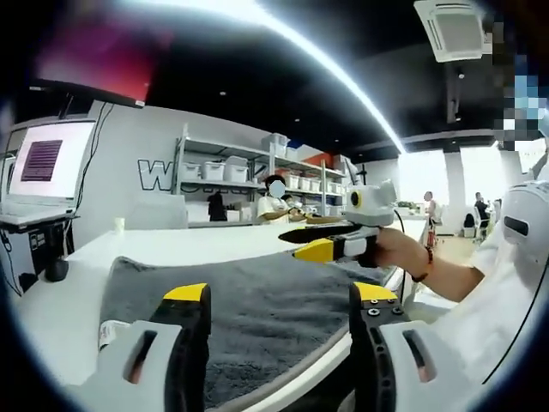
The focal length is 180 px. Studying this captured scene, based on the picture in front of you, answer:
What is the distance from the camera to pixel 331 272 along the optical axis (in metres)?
0.338

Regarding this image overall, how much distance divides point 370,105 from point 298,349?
3.217m

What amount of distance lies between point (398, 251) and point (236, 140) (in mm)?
3422

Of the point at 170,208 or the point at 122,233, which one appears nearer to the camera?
the point at 122,233

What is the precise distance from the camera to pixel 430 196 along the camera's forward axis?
3.243m

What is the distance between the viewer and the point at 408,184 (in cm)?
432.9

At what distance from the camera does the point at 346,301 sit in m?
0.216

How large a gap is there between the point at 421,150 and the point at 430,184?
1.026 m

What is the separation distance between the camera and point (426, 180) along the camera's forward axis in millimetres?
3915

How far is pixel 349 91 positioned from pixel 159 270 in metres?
3.263

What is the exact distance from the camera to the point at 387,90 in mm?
2200

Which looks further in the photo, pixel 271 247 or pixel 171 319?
pixel 271 247

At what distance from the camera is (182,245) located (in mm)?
577

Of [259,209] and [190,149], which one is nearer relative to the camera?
[259,209]

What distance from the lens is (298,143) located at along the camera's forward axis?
14.125ft

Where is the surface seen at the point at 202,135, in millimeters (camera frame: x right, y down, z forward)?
(-1298, -1214, 2770)

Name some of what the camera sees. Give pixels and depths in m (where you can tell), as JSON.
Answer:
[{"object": "dark grey towel", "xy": [266, 296], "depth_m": 0.245}, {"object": "white table", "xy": [171, 245]}]

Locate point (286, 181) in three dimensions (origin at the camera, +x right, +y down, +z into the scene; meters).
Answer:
(0.177, -0.455, 3.388)
